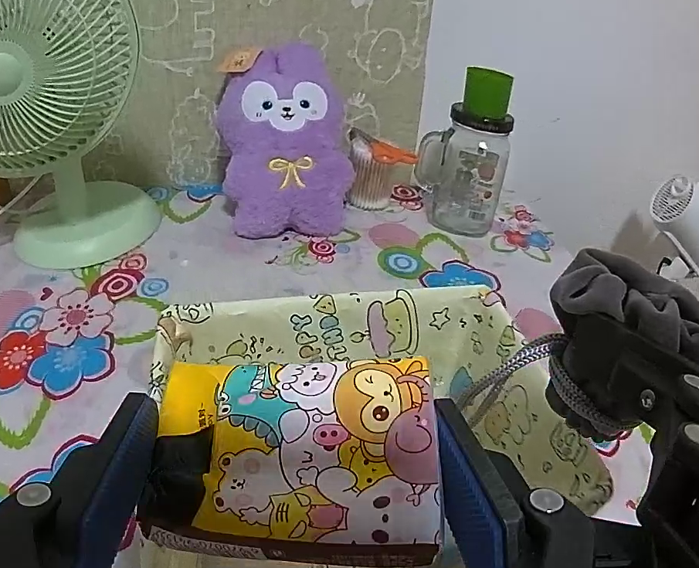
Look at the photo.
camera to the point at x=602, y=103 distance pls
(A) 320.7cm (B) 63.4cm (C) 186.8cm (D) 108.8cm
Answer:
B
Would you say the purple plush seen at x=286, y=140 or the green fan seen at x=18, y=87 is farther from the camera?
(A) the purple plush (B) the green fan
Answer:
A
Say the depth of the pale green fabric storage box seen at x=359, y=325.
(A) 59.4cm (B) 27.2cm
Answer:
B
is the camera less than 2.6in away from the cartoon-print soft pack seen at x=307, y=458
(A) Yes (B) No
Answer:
B
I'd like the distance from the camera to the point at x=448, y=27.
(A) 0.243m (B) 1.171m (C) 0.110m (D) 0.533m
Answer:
D
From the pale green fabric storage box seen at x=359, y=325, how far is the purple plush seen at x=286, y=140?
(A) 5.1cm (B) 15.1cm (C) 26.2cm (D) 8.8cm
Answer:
C
